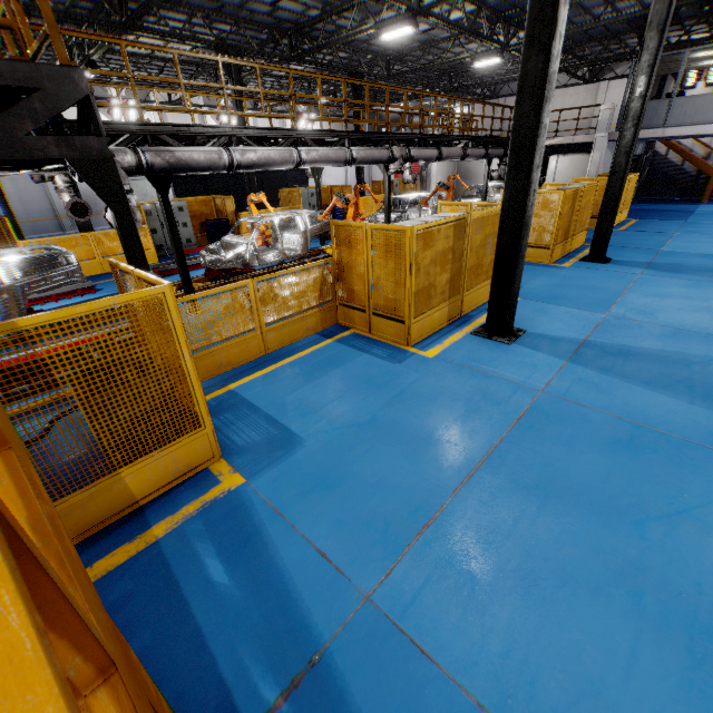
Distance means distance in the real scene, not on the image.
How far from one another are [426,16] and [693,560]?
1784 centimetres

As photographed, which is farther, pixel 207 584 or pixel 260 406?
pixel 260 406

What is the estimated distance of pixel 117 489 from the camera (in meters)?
3.70

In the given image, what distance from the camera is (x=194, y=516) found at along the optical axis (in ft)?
12.3

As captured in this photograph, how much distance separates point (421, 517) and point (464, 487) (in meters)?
0.64

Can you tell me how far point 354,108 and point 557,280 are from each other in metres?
12.0

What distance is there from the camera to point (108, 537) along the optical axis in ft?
11.8

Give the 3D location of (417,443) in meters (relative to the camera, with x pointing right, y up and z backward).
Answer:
(0.78, -1.12, -4.57)

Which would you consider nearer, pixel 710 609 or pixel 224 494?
pixel 710 609

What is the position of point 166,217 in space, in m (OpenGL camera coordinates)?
(-4.35, 3.17, -8.16)

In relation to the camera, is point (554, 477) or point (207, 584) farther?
point (554, 477)

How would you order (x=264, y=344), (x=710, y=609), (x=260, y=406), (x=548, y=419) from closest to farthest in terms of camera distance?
1. (x=710, y=609)
2. (x=548, y=419)
3. (x=260, y=406)
4. (x=264, y=344)

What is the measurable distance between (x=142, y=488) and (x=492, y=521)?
3.72 meters

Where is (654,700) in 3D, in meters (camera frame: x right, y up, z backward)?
(1.95, -2.25, -2.34)

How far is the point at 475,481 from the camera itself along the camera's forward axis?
3.99m

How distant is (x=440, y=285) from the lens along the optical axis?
286 inches

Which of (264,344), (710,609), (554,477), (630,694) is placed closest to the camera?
(630,694)

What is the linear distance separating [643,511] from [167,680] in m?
4.40

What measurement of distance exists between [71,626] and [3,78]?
4.71 metres

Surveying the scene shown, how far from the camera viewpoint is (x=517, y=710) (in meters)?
2.32

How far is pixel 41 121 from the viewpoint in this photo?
354 cm

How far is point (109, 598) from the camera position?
10.0 ft

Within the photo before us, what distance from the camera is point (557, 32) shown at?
501cm
